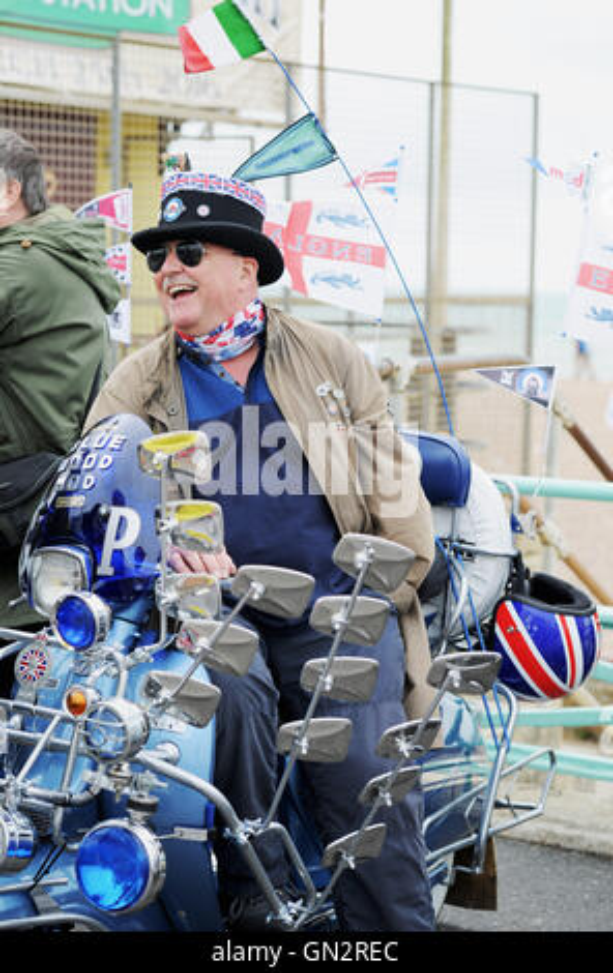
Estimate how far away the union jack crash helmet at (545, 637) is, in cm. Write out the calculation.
Endpoints: (544, 573), (544, 700)
True span: about 31.3 cm
Span in the image = 700 - 573 = 127 px
Focal length: about 3030 px
Distance = focal length * true span / span in the image = 3030 * 31.3 / 127 = 746.8 cm
